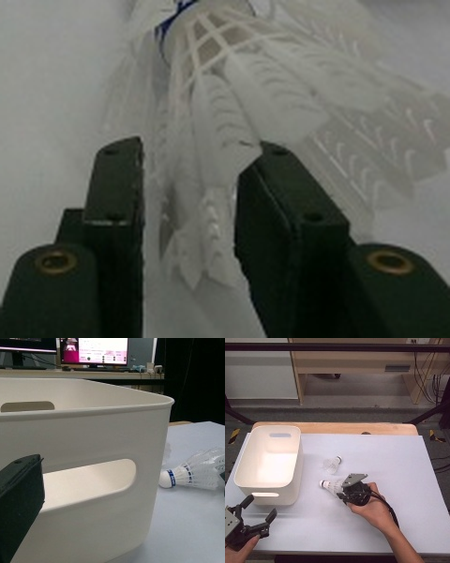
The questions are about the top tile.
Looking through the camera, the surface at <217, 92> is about 3.5 inches away.
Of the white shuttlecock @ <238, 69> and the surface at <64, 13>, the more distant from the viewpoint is the surface at <64, 13>.
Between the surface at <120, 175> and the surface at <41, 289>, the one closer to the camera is the surface at <41, 289>.
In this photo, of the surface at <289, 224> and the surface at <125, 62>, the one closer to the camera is the surface at <289, 224>.
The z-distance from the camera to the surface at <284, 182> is 3.2 inches.
